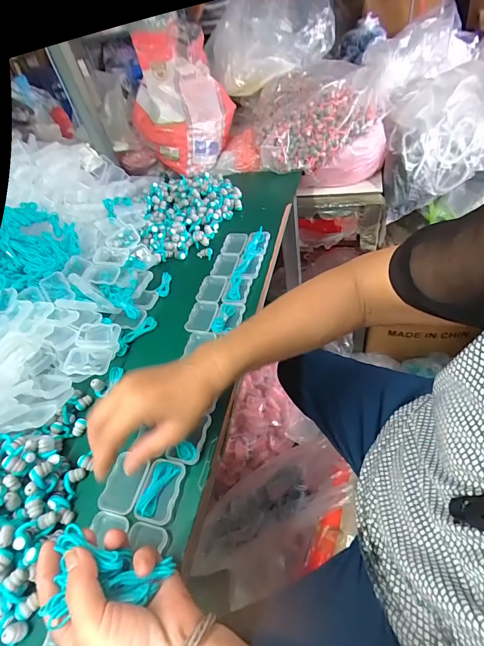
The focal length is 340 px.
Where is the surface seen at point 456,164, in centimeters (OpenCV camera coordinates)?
(47.1, -34.7, 75.5)

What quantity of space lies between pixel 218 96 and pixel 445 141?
20.63 inches

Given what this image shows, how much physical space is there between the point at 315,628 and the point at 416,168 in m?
0.842

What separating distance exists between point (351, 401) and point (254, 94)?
878 millimetres

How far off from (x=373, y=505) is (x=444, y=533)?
4.13 inches

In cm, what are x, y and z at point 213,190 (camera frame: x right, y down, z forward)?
(-5.7, -26.5, 68.7)

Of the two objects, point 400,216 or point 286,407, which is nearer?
point 400,216

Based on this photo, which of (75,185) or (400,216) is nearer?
(75,185)

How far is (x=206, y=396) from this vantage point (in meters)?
0.303

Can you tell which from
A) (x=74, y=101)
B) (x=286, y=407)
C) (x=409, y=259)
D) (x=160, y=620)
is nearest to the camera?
(x=160, y=620)

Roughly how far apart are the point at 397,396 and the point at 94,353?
17.02 inches

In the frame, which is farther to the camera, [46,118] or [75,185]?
[46,118]

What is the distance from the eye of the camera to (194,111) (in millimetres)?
793

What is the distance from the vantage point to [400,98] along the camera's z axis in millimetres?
843

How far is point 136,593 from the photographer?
9.23 inches

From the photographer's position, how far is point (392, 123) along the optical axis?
2.573 feet

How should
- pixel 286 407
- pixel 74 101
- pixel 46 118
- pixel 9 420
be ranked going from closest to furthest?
pixel 9 420 < pixel 74 101 < pixel 286 407 < pixel 46 118

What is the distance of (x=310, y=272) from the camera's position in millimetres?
1187

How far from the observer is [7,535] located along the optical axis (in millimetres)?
293

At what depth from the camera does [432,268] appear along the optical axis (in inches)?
11.09

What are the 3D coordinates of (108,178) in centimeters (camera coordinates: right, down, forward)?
(-32.7, -35.3, 84.3)

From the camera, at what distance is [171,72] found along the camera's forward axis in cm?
76.5

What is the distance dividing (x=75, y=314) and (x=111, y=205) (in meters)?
0.269
